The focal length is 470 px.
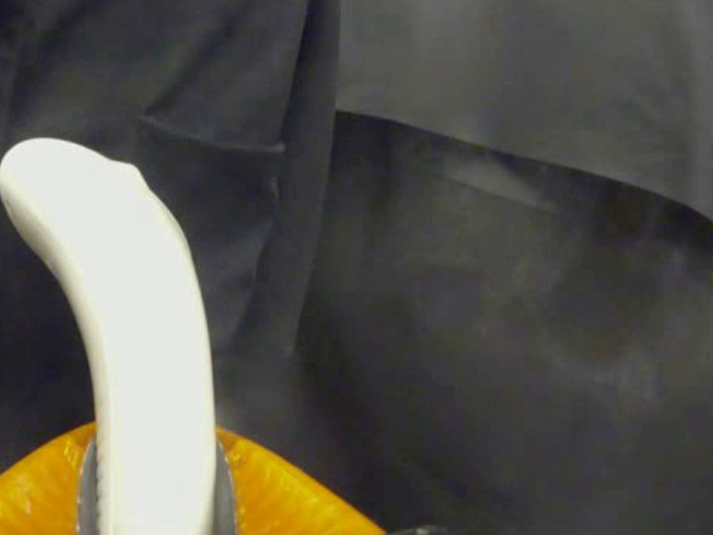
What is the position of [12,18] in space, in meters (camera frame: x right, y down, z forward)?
(-0.127, -0.120, 0.124)

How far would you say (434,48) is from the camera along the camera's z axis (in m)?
0.455

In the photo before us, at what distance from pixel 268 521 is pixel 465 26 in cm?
51.3

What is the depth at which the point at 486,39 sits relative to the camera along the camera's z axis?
42.3 centimetres

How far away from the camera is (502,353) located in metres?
0.421

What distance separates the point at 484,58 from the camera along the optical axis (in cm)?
42.7

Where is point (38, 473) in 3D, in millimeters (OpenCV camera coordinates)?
(-71, 61, 84)

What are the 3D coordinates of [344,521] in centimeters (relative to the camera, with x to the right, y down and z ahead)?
(0.4, 6.4, 9.1)

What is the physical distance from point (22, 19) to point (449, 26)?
0.438m

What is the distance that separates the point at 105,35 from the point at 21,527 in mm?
212

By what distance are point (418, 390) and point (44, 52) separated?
438 mm

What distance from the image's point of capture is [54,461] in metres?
0.092

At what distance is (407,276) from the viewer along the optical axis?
1.521 ft

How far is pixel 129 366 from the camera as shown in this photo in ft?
0.335

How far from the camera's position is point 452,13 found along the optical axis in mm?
439

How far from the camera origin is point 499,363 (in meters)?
0.422
